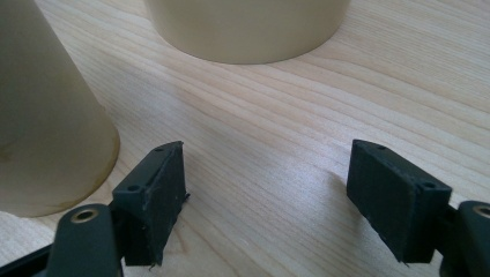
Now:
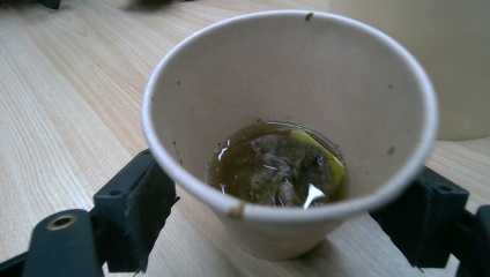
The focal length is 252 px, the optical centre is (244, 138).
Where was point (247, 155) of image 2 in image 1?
out of view
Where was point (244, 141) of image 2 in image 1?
out of view
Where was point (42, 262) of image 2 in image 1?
on the gripper
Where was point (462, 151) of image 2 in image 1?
[274, 73]
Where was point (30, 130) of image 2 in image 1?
out of view
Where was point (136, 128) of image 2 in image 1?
out of view
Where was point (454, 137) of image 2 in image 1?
[267, 60]
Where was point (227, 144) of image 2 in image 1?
out of view
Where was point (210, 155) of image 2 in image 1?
out of view
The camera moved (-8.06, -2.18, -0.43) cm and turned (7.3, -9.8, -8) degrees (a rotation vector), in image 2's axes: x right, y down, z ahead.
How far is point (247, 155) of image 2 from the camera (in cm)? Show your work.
Match in image 1: out of view, so can't triangulate
Estimated depth: about 9.9 cm
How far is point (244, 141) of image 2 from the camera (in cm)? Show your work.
Match in image 1: out of view, so can't triangulate
Estimated depth: about 10.2 cm
